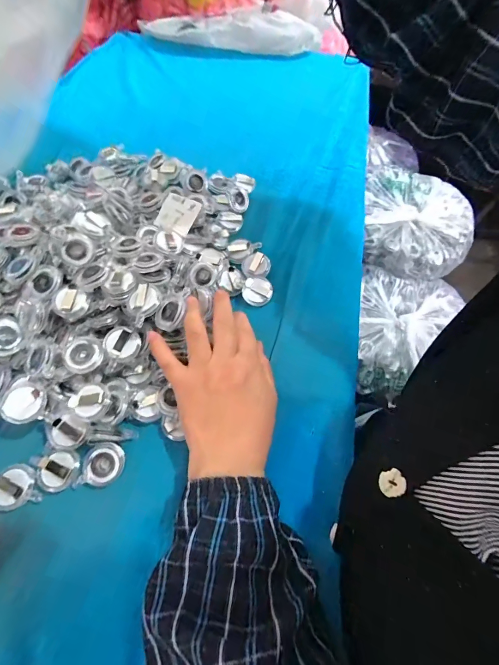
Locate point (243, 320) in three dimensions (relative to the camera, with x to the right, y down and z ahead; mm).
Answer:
(-6, -15, 311)

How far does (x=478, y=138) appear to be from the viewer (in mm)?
191

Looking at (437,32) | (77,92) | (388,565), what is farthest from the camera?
(77,92)

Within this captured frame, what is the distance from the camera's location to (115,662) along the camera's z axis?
0.250 m

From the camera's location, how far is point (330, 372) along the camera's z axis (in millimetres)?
330

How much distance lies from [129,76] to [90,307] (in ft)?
1.621

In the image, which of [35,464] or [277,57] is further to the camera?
[277,57]

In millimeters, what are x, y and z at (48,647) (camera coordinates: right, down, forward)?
(-136, 208, 257)

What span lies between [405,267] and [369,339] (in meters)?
0.168

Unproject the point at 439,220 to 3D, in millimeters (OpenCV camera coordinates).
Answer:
(389, -235, 647)

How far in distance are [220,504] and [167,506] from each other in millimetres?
82

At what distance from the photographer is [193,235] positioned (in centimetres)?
36.4

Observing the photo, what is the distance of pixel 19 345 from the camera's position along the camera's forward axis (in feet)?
0.984

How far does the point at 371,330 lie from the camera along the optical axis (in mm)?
600

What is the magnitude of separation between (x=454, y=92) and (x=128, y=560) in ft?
1.279

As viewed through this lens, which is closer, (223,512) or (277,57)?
(223,512)

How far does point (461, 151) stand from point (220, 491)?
11.03 inches

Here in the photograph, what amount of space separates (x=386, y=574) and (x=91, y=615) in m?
0.209

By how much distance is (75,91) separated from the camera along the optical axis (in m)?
0.510

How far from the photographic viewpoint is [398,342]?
0.598m

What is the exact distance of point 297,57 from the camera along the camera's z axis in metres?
0.527

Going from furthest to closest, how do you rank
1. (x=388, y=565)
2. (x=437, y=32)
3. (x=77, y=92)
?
(x=77, y=92) → (x=388, y=565) → (x=437, y=32)
